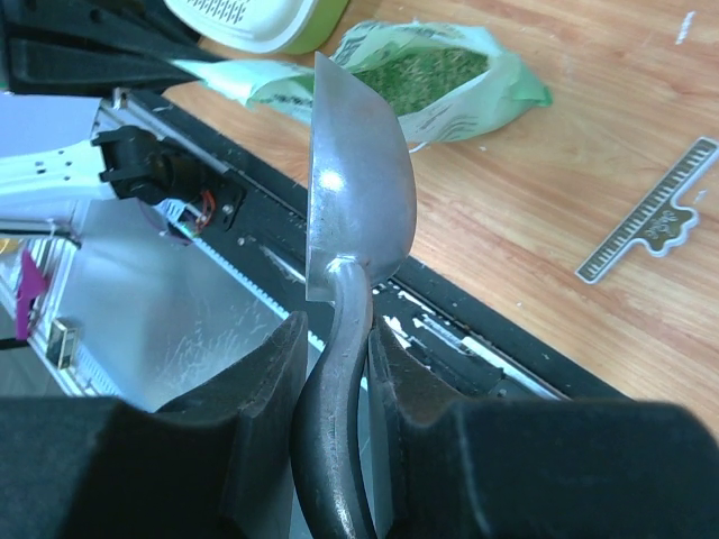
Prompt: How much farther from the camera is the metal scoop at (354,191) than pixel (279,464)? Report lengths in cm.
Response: 5.0

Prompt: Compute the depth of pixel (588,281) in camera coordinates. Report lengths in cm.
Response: 39.8

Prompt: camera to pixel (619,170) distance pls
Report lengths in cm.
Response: 39.2

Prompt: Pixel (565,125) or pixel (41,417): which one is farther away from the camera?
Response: pixel (565,125)

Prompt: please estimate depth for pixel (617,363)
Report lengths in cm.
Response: 39.7

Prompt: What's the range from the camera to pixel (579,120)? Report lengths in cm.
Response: 40.8

